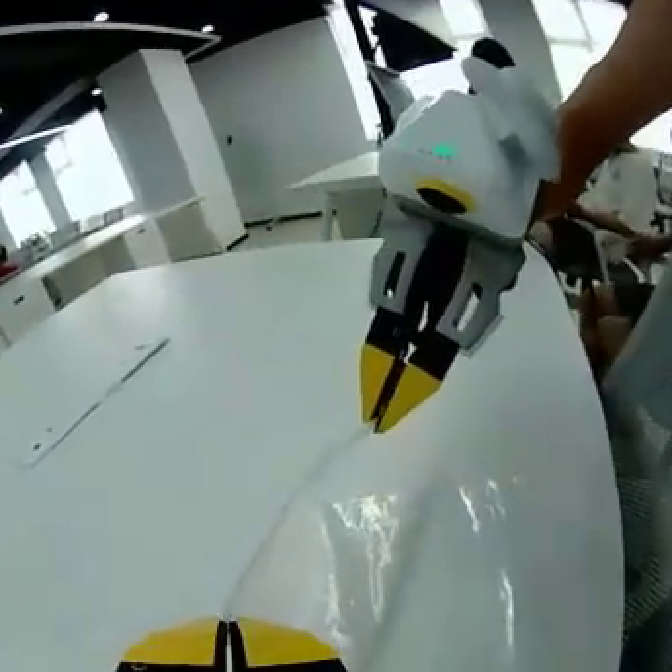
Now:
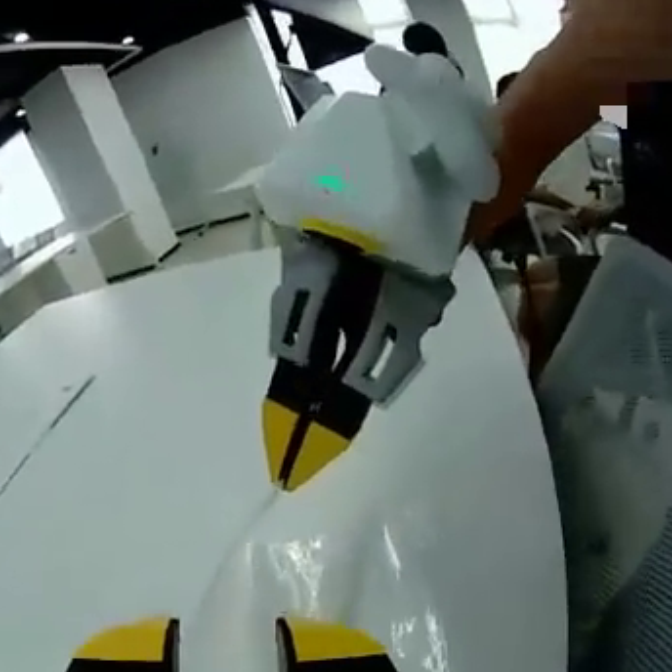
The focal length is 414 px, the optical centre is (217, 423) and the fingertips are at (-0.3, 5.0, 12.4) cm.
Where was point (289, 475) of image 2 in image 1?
[383, 414]
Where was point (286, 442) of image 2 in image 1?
[381, 382]
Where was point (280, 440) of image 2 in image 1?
[375, 380]
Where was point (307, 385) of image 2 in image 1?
[403, 332]
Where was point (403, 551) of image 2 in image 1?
[479, 514]
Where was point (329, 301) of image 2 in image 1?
[422, 262]
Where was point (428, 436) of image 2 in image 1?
[497, 415]
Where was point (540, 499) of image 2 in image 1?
[600, 486]
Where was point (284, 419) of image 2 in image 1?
[380, 361]
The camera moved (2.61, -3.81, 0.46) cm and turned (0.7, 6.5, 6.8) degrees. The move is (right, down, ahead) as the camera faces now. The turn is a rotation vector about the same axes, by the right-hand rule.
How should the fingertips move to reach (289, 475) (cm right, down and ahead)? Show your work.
Match in image 1: (383, 414)
Lens distortion: small
Without the rotation = (383, 414) rotated by (-0.7, -6.5, -6.8) degrees = (329, 403)
Disparity in y = 403 − 475 = -72 px
Pixels from centre = 403 − 423 = -20 px
Depth = (focal length × move down − pixels from centre × move ahead) ÷ disparity = (414 × (-3.81) − (-20) × 0.46) ÷ (-72) = (-1577.34 − (-9.2)) ÷ (-72) = -1568.14 ÷ (-72) = 21.8 cm
Right of the camera = (x − centre x) × depth ÷ focal length = (289 − 217) × 21.8 ÷ 414 = 3.8 cm
Down from the camera = (y − centre y) × depth ÷ focal length = (475 − 423) × 21.8 ÷ 414 = 2.7 cm
Offset = (right, down, depth) − fingertips = (3.8, 2.7, 21.8) − (-0.3, 5.0, 12.4) = (4.1, -2.3, 9.4) cm
Would the fingertips close on that exact spot? no
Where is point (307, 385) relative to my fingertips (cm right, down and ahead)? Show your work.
Match in image 1: (403, 332)
Lens distortion: too large to triangulate
Depth by eye ≈ 20.1 cm
Right of the camera = (x − centre x) × depth ÷ focal length = (307 − 217) × 20.1 ÷ 414 = 4.4 cm
Down from the camera = (y − centre y) × depth ÷ focal length = (385 − 423) × 20.1 ÷ 414 = -1.8 cm
Offset = (right, down, depth) − fingertips = (4.4, -1.8, 20.1) − (-0.3, 5.0, 12.4) = (4.7, -6.8, 7.7) cm
Would the fingertips close on that exact spot? no
